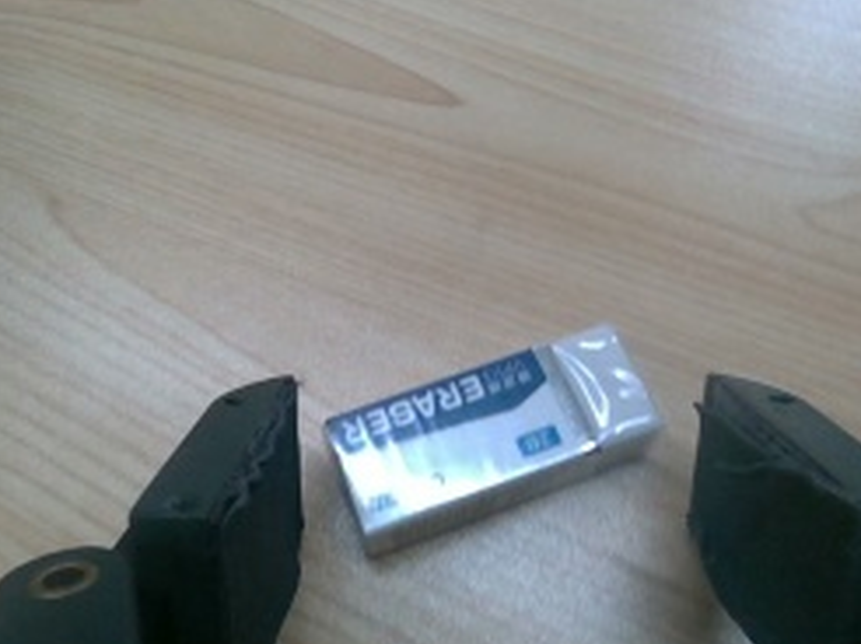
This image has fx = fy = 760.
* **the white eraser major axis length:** 0.04m.
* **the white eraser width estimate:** 0.02m.
